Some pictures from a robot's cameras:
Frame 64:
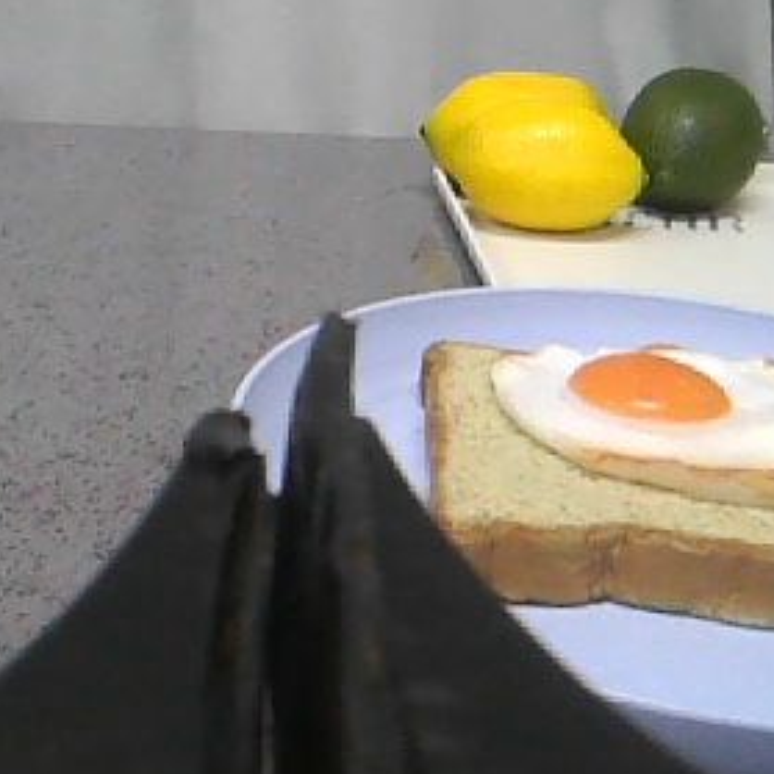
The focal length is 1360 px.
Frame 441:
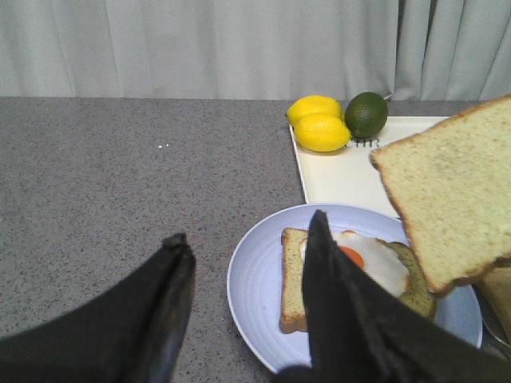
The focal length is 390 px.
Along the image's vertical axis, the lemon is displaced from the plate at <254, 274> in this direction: up.
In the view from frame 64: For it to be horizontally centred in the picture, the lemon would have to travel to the left.
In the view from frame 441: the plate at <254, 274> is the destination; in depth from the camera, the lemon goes closer
